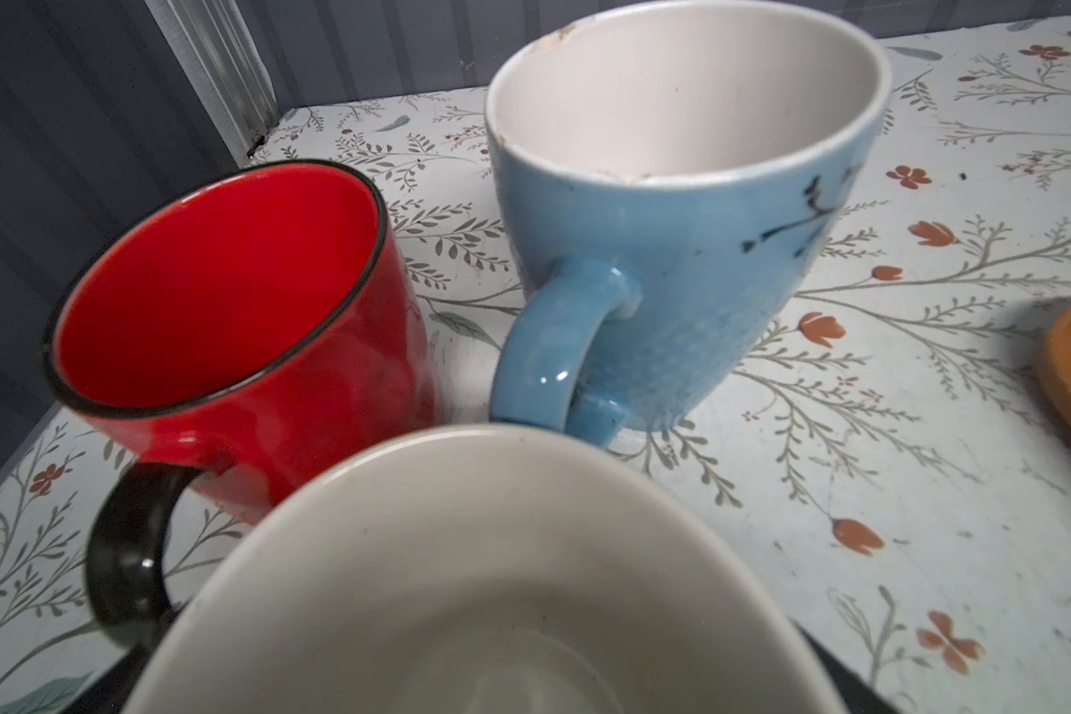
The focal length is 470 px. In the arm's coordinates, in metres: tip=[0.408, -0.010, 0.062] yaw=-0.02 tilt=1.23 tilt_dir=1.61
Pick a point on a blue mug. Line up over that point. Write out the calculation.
Blue mug: pixel (683, 122)
Spot straight below the gripper: (504, 650)
Gap right in the image ≈ 0.068 m
Gap up in the image ≈ 0.103 m
Image right, in the arm's axes = (cos(yaw), sin(yaw)) = (cos(-0.02), sin(-0.02)) = (1.000, -0.020)
Image up, in the arm's axes = (-sin(yaw), cos(yaw)) = (0.020, 1.000)
Move = gap right * image right + gap up * image up = 0.068 * (1.000, -0.020) + 0.103 * (0.020, 1.000) = (0.070, 0.102) m
New position = tip + move = (0.408, -0.010) + (0.070, 0.102) = (0.478, 0.092) m
Length of the move = sqrt(0.070^2 + 0.102^2) = 0.124 m
Lined up before the move (within 0.02 m)? 0.124 >= 0.02, so no
